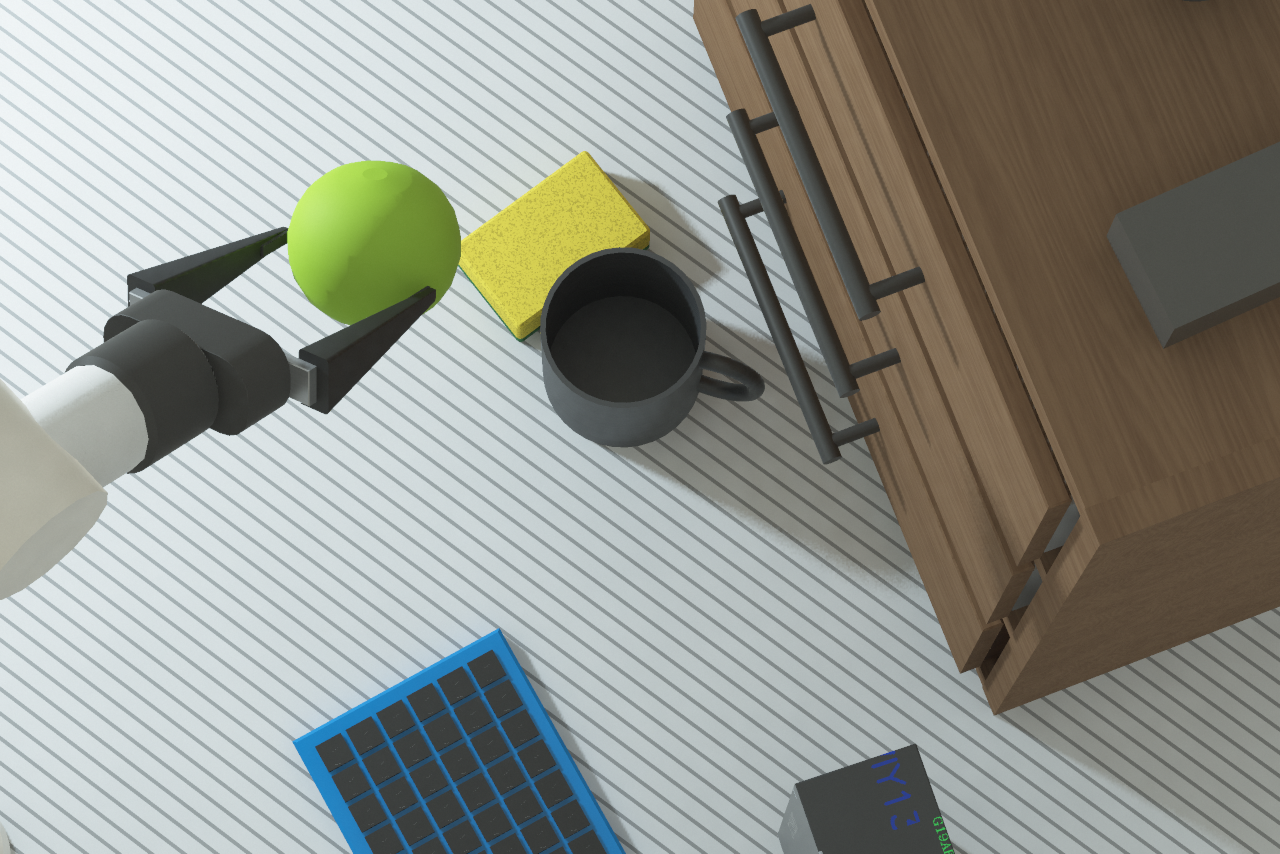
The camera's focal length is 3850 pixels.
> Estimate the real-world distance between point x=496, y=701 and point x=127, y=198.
0.4 m.
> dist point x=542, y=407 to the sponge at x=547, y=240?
0.1 m.
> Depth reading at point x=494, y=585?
2.2 m.
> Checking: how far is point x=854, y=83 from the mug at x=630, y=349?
0.4 m.
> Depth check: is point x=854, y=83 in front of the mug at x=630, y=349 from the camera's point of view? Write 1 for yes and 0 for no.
1
